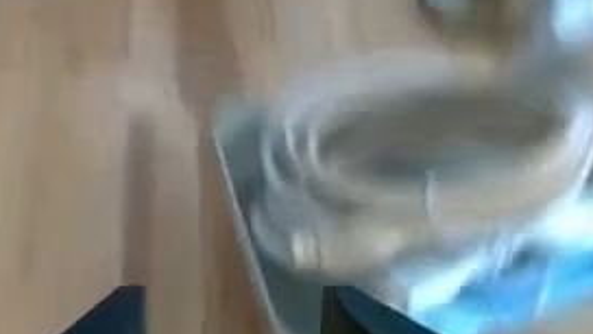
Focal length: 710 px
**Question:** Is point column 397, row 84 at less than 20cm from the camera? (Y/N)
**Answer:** N

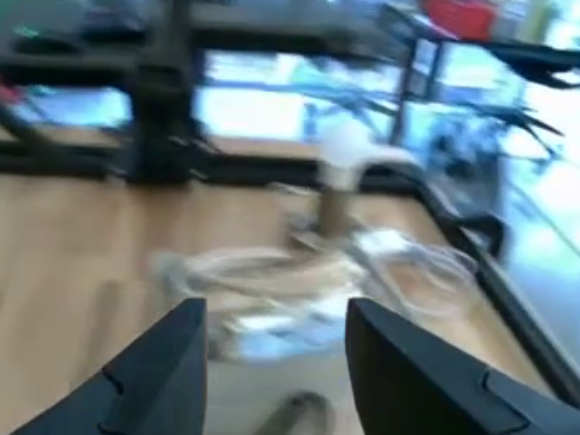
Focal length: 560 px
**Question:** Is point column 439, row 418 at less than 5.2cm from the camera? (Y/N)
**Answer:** N

